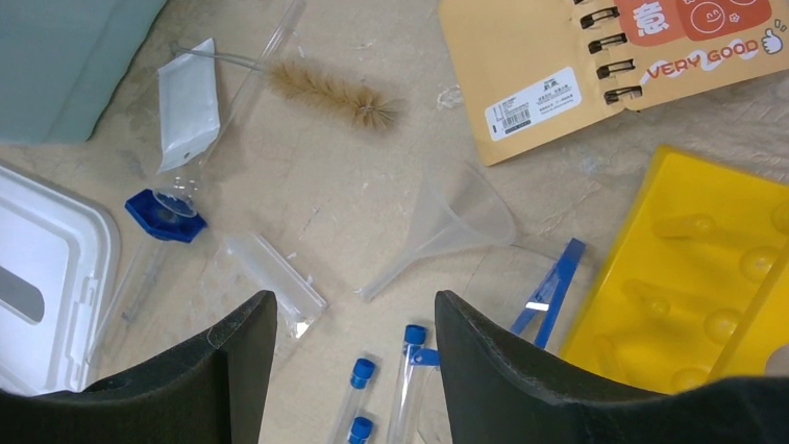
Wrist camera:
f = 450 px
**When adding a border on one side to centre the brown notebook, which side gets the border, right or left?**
Right.

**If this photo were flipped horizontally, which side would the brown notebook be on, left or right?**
Left.

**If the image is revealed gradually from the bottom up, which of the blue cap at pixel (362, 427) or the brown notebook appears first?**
The blue cap.

